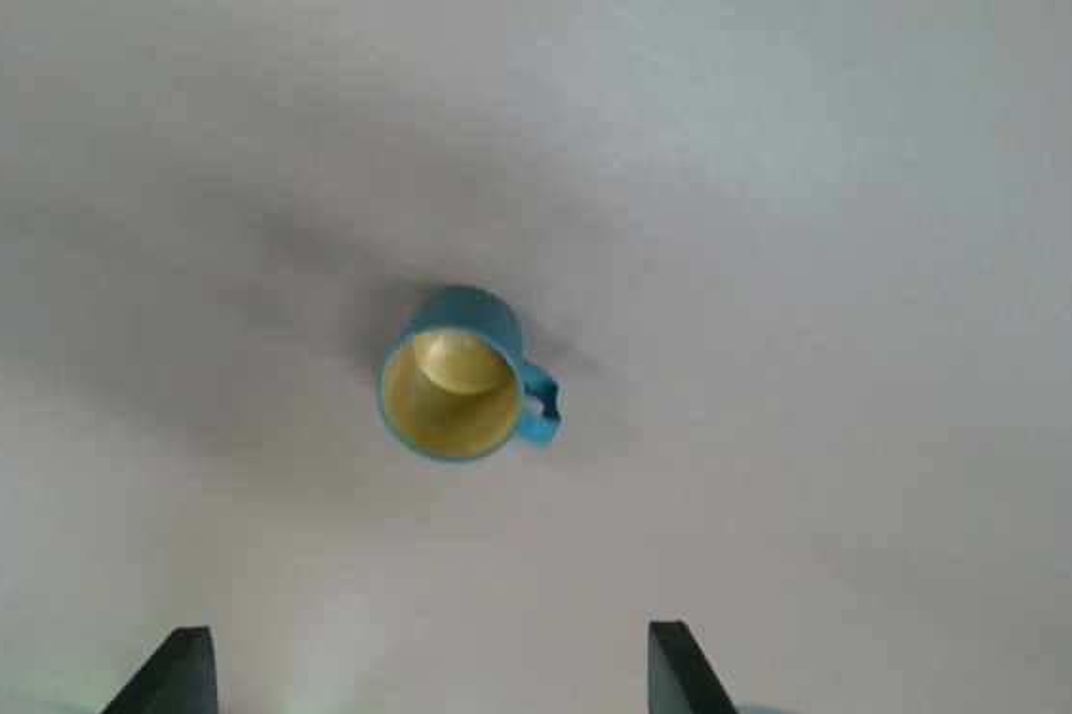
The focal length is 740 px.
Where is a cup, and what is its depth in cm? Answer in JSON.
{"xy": [457, 379], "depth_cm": 48.6}
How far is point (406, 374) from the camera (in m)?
0.470
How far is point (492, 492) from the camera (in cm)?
52.5
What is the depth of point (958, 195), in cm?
42.7
